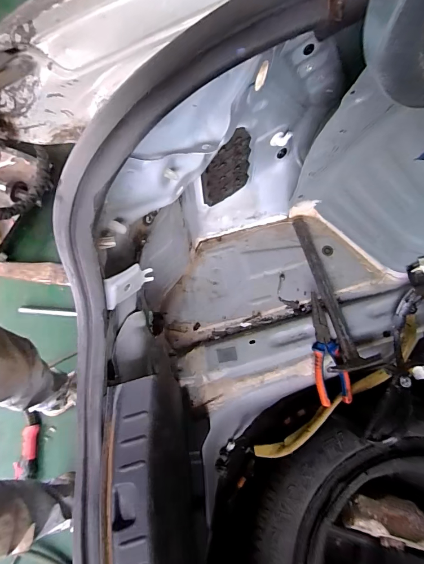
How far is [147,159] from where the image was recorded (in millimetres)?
300

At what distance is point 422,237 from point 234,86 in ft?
1.386

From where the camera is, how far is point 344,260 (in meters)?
0.714

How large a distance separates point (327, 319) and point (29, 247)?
1086mm

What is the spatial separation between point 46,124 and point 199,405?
1.709 ft

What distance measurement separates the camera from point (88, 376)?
382 millimetres

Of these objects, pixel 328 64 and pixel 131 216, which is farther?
pixel 328 64

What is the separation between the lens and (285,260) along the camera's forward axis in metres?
0.717

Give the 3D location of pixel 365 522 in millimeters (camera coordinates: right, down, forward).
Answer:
(256, 400, 585)

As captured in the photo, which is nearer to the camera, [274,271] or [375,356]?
[375,356]

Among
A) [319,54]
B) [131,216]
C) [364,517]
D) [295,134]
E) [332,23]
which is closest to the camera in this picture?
[332,23]

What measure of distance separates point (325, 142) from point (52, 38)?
0.426m

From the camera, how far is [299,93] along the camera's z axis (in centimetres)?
59.0

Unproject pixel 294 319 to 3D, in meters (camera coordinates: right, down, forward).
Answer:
(0.157, 0.072, 0.668)

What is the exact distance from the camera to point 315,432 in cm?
61.1

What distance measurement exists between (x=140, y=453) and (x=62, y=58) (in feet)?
1.189

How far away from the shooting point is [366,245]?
68.0cm

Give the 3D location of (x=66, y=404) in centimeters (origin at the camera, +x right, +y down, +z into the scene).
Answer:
(-42.9, 36.3, 103.5)

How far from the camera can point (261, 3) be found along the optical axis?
6.96 inches

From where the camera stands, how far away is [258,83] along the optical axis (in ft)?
1.225

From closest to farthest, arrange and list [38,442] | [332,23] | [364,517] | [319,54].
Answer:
1. [332,23]
2. [319,54]
3. [364,517]
4. [38,442]

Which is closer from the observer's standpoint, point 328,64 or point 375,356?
point 328,64

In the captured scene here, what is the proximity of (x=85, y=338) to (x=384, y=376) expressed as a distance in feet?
1.743
